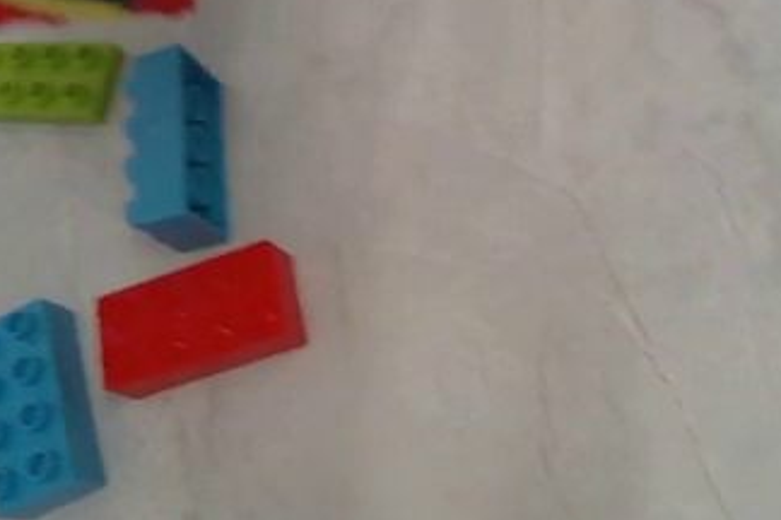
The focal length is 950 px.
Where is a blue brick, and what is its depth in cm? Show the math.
Pixel: (34, 405)
Opposite edges: (12, 311), (49, 508)
Size in pixels = √((49 - 12)² + (508 - 311)²) = 200 px
Actual size ≈ 6.5 cm
Distance = focal length × actual size / size in pixels = 950 × 6.5 / 200 = 30.9 cm
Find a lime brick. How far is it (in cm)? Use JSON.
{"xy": [44, 80], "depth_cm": 36.1}
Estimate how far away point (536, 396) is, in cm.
27.3
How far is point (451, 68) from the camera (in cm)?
32.3
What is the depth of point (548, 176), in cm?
29.7
